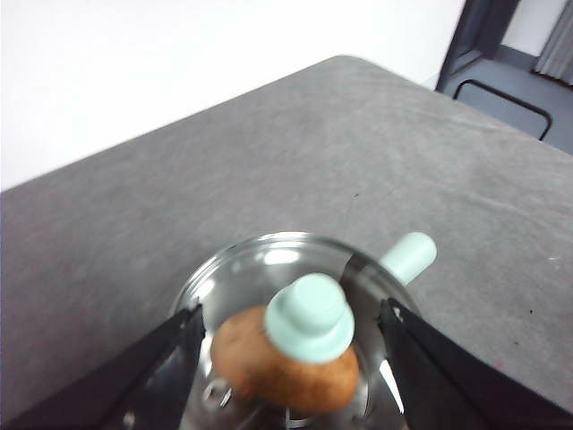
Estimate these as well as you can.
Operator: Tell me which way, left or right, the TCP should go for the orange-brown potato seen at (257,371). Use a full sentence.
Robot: In the photo, the orange-brown potato seen at (257,371) is found to the left of the gripper.
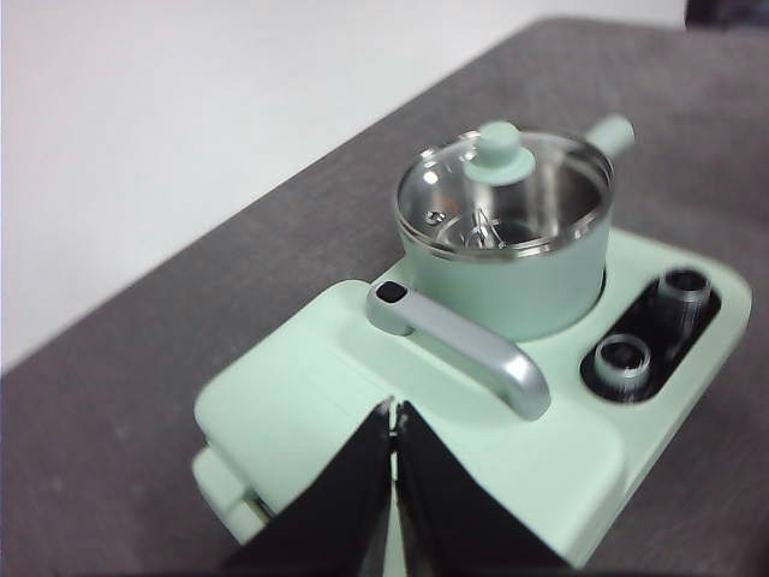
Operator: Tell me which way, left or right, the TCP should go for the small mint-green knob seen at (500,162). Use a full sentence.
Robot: In the photo, the small mint-green knob seen at (500,162) is found to the right of the gripper.
